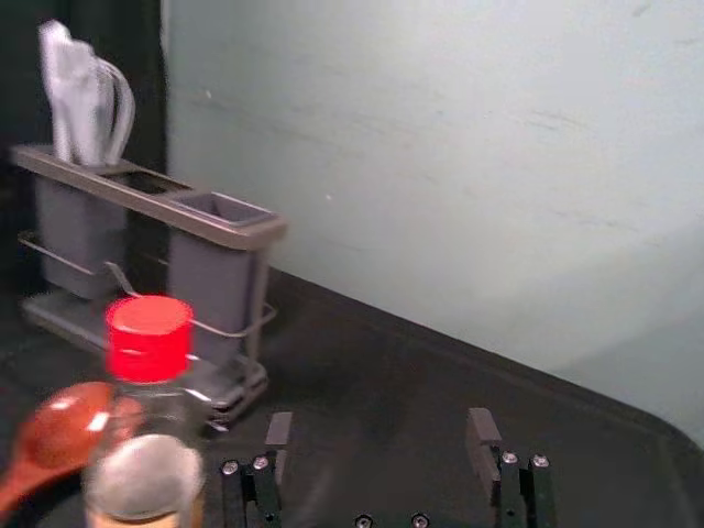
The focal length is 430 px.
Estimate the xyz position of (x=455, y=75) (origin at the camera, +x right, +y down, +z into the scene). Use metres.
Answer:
(0.175, -0.318, 0.722)

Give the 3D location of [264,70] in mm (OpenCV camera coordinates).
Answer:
(-172, -386, 856)

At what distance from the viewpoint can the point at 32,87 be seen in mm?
806

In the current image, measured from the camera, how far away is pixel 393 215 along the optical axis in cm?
83.9

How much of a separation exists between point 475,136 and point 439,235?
18.7 centimetres

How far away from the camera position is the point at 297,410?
373 mm

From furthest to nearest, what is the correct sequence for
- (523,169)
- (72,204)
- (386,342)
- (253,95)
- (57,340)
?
(253,95) → (523,169) → (386,342) → (57,340) → (72,204)

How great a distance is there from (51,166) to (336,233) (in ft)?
1.966

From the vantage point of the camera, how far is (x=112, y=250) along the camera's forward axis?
0.388 m

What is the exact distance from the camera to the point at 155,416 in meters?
0.161

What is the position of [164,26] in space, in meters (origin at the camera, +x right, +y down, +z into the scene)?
(-0.390, -0.499, 0.897)

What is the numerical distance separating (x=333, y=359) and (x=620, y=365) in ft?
1.903

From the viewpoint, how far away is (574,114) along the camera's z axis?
67.1cm

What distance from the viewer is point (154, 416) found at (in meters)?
0.160

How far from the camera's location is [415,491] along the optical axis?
1.067ft

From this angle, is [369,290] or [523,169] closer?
[523,169]

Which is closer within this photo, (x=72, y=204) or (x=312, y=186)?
(x=72, y=204)

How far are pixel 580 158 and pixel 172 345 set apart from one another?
2.335 ft

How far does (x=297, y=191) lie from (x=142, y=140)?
1.223ft

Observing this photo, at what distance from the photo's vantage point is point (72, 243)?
0.366 m

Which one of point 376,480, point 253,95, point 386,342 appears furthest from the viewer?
point 253,95

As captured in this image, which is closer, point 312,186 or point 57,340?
point 57,340

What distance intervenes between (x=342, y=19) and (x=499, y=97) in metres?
0.312
